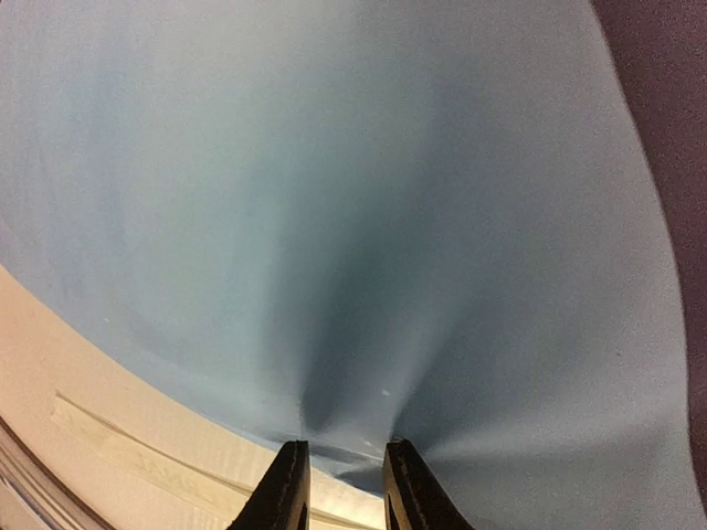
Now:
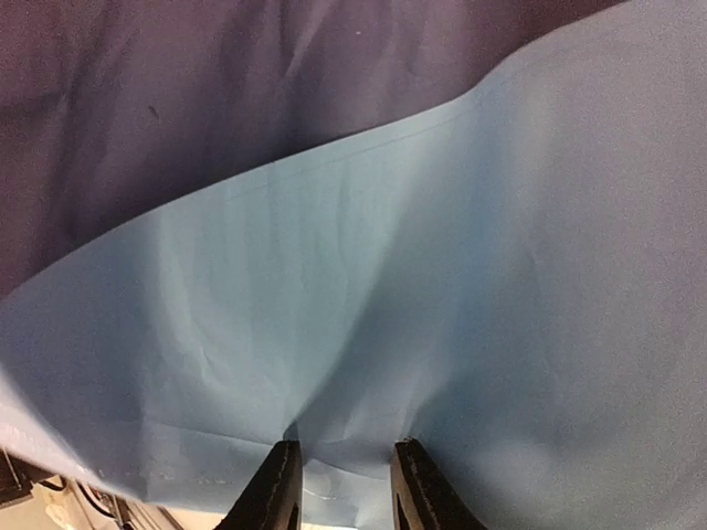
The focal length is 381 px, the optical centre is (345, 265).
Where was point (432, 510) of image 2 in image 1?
on the gripper
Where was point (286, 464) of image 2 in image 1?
on the gripper
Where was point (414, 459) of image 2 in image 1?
on the gripper
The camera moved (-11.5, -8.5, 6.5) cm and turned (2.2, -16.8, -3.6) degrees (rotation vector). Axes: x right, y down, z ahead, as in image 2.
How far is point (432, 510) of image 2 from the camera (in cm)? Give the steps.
In image 1: it moves with the camera, so can't triangulate
Depth ~ 6.5 cm
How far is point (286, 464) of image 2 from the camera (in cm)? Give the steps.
In image 1: it moves with the camera, so can't triangulate
Depth ~ 7.9 cm
